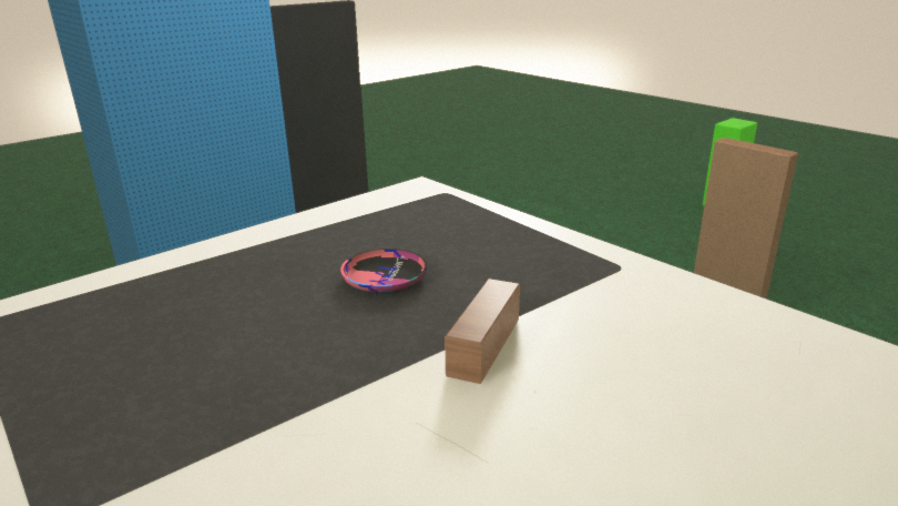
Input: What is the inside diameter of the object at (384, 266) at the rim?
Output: around 0.06m
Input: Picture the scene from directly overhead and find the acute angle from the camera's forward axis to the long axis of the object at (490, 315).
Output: around 22 degrees
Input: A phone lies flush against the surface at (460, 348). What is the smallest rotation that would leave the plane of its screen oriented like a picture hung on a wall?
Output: around 0 degrees
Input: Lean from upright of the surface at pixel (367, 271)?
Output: around 89 degrees
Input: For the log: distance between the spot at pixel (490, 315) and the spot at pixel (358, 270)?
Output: around 0.14m
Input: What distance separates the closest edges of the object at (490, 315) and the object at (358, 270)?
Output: around 0.06m
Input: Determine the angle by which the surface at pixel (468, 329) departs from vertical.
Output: around 90 degrees
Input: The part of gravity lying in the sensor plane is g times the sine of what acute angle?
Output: around 65 degrees
